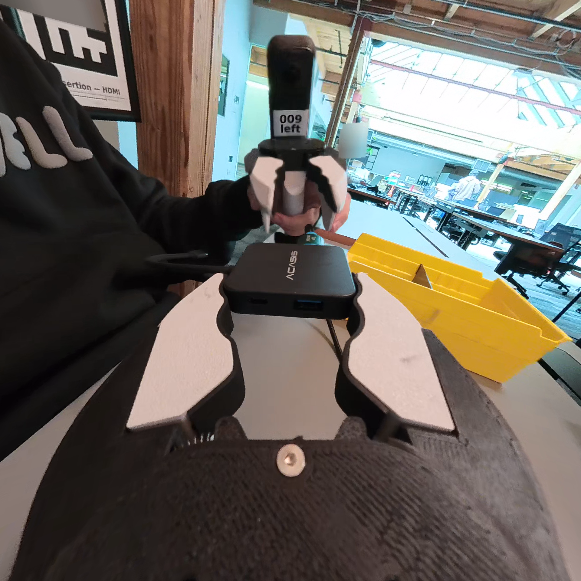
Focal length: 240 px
Operator: depth of the yellow bin seen at (465,317)
A: 0.16 m B: 0.33 m
Robot: B
Operator: what is distance between the yellow bin seen at (465,317) and the surface at (536,73)
A: 11.65 m B: 6.04 m C: 22.50 m D: 3.13 m
Robot: B
Operator: how far the surface at (261,129) from the surface at (64,171)
A: 7.94 m B: 2.81 m C: 3.98 m D: 5.62 m
Robot: D
Operator: The surface at (567,45) is how far from the surface at (255,406)?
A: 3.17 m B: 1.57 m C: 6.37 m D: 12.83 m
Robot: C
Operator: Give me the range from the camera to the surface at (64,171).
A: 0.28 m B: 1.14 m C: 0.45 m D: 0.72 m
Robot: A
